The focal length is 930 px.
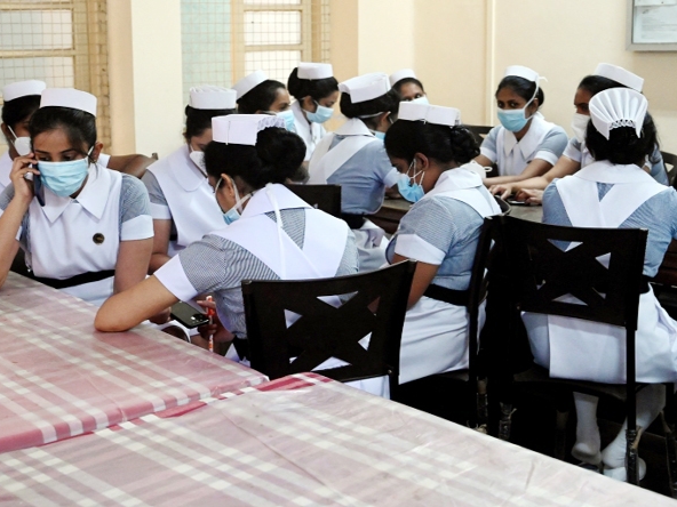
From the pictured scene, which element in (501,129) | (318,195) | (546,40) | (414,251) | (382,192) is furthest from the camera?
(546,40)

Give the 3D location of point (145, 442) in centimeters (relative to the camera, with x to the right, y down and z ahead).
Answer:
(-29, 28, 139)

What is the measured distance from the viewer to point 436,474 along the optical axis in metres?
1.25

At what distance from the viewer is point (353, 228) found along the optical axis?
11.5 ft

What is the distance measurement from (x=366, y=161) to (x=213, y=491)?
8.07 ft

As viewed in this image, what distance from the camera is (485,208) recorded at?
251 cm

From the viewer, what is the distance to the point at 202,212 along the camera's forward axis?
312 centimetres

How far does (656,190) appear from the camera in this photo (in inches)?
97.0

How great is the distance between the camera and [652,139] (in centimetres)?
257

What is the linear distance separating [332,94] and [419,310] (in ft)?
7.58

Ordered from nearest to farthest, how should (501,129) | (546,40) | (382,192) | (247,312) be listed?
(247,312) < (382,192) < (501,129) < (546,40)

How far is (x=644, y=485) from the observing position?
276 cm

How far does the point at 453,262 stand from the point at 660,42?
308 cm

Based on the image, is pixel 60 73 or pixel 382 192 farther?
pixel 60 73

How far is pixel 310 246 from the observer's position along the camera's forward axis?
81.5 inches

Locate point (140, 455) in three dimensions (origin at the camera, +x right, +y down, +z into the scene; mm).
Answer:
(-286, 290, 1335)

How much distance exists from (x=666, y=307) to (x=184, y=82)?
3377mm

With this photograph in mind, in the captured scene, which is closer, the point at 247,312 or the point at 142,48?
the point at 247,312

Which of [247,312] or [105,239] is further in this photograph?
[105,239]

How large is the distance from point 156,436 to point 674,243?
1779mm

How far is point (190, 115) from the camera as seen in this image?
3226 mm

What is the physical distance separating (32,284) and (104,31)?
9.59 ft

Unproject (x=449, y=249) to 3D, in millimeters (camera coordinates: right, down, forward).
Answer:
(297, -11, 2468)
